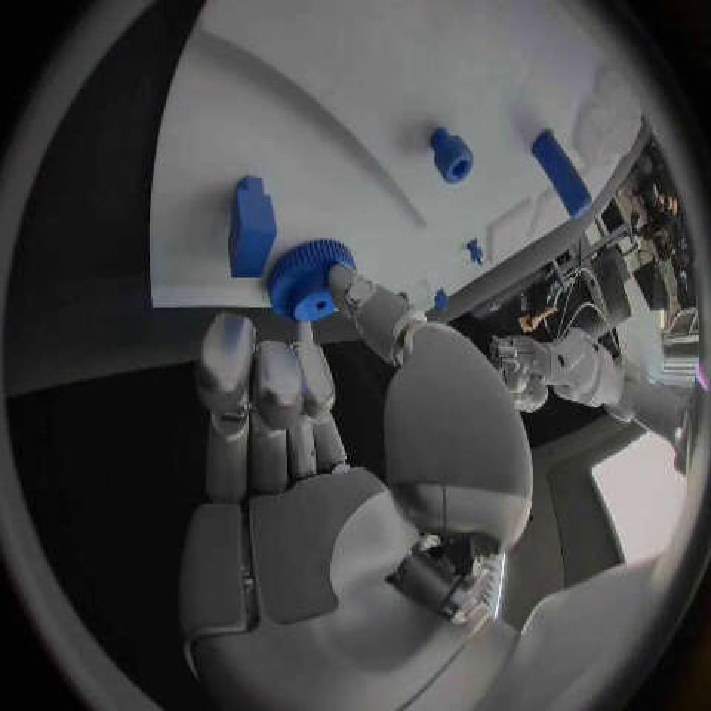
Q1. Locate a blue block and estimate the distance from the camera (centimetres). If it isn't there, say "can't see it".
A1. [252, 225], 5.7 centimeters

